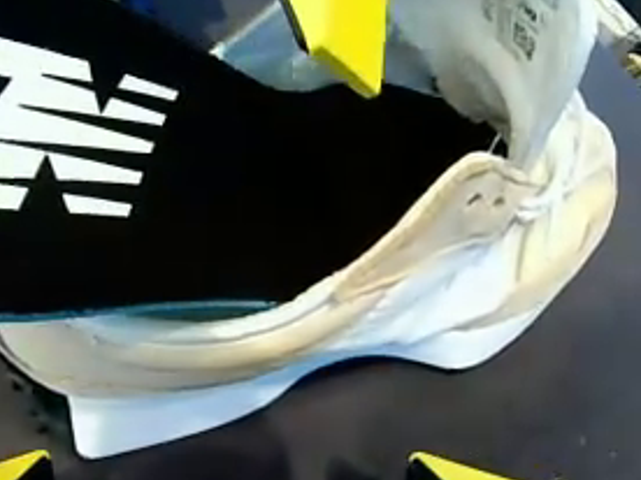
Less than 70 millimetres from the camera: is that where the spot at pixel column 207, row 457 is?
No
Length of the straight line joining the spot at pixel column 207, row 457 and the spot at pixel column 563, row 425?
161 millimetres
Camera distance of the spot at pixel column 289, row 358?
113 millimetres
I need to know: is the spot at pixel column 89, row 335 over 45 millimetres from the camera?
Yes
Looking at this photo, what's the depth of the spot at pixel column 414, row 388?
194 millimetres
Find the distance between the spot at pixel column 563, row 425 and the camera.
199 millimetres
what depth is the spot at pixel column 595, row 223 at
189 millimetres
